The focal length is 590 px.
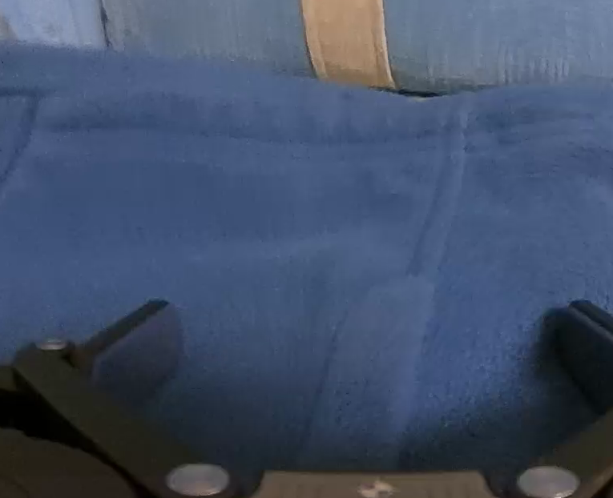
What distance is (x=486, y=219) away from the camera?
0.500 feet

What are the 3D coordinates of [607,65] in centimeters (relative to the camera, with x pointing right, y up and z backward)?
(14.3, 8.5, -25.0)

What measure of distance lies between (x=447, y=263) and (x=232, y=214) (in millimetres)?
63

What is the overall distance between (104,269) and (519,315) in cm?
11.3

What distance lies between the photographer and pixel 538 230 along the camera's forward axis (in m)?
0.145

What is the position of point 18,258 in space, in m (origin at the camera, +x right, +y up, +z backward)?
(-0.091, -0.005, -0.173)

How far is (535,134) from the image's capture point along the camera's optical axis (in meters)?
0.164

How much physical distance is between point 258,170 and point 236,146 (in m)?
0.014

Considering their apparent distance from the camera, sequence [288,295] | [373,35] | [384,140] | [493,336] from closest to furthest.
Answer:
[493,336] < [288,295] < [384,140] < [373,35]

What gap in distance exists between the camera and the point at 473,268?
0.469 feet

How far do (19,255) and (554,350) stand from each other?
15.5cm

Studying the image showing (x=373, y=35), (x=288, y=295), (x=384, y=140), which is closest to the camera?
(x=288, y=295)

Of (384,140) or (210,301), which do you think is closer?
(210,301)

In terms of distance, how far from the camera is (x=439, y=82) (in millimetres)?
293

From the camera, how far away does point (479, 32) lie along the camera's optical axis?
265 millimetres

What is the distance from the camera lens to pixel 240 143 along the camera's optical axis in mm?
188

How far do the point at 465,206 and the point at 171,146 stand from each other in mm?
96

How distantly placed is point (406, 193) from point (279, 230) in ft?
0.121

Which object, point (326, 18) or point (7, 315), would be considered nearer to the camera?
point (7, 315)

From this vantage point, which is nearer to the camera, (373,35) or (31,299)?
(31,299)

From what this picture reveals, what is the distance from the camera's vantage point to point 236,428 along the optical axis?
0.428 feet

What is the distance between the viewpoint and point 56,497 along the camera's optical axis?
0.056 meters

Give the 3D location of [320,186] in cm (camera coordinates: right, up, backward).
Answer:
(0.4, 1.8, -17.3)
